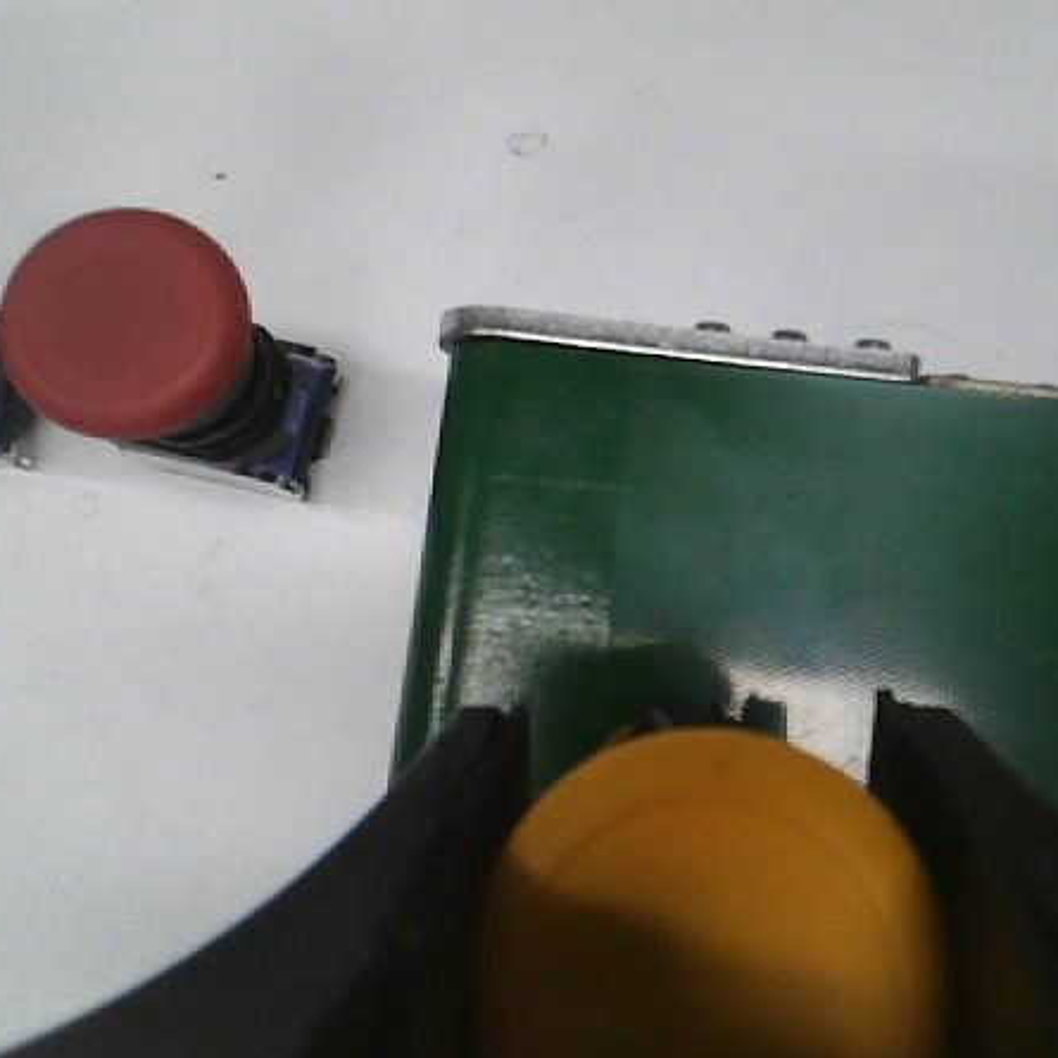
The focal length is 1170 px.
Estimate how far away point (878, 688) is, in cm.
18.9
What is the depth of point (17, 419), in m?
0.248
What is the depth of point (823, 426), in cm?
19.5
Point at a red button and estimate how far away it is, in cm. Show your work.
Location: (124, 310)
Opposite edges: (126, 210), (126, 438)
Size in pixels = 438 - 210 = 228 px
Real size ≈ 3.7 cm
Distance from the camera = focal length × real size / size in pixels = 1170 × 3.7 / 228 = 19.0 cm
